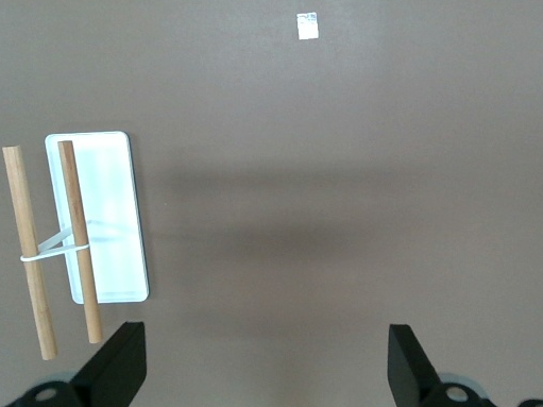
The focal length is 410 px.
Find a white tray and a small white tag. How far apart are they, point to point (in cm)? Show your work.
White tray: at (103, 153), depth ≈ 53.4 cm
Small white tag: at (306, 20), depth ≈ 50.8 cm
Gap across the image ≈ 31.0 cm
Depth gap = 53.4 - 50.8 = 2.6 cm
Distance = √(gap across the image² + depth gap²) = √(31.0² + 2.6²) = 31.1 cm
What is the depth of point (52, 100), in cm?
52.4
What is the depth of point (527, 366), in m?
0.613
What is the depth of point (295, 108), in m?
0.530
